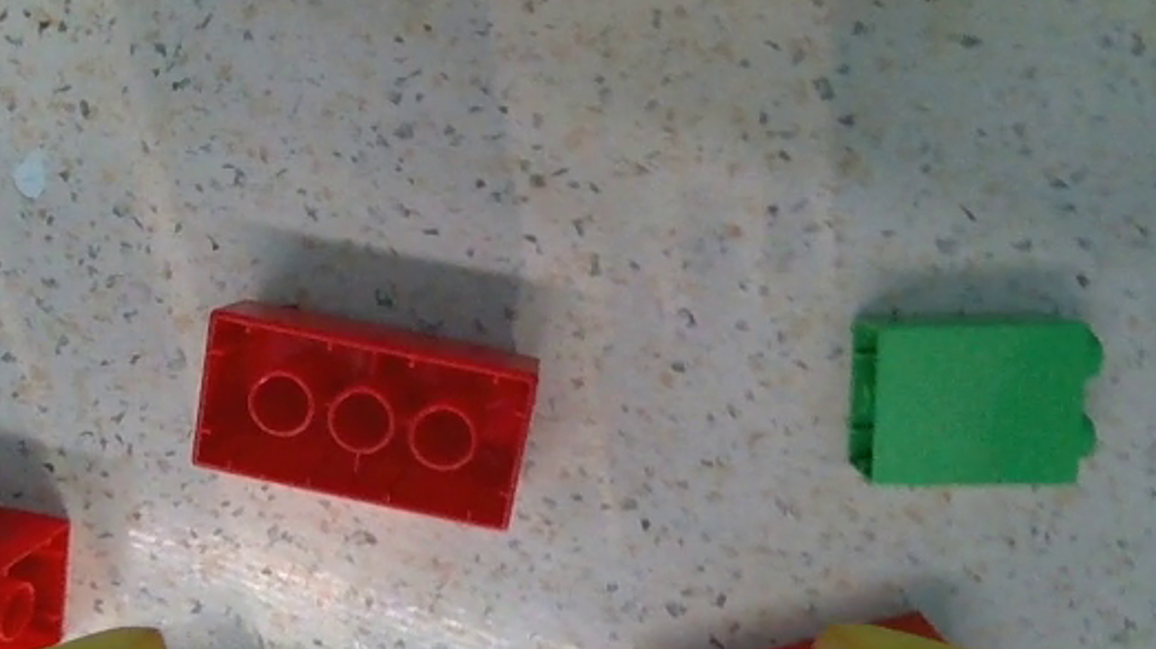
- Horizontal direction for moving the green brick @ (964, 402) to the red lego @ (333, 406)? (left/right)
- Left
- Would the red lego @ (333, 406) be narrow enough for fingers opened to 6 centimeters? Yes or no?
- Yes
